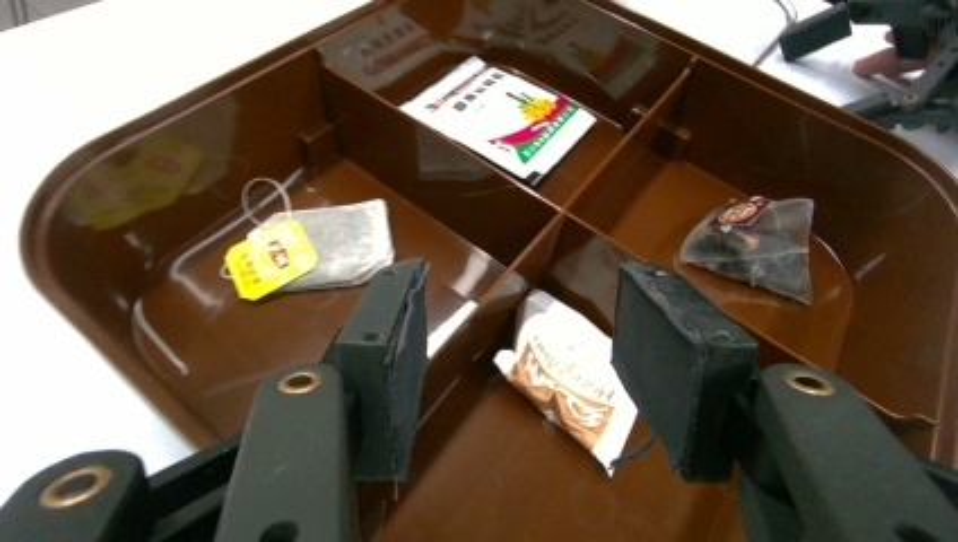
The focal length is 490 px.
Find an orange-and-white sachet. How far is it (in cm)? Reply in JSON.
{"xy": [565, 382], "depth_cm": 17.8}
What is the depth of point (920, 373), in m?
0.154
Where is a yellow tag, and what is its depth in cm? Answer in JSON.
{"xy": [270, 258], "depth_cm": 19.6}
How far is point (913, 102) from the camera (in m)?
0.263
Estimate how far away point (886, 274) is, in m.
0.208
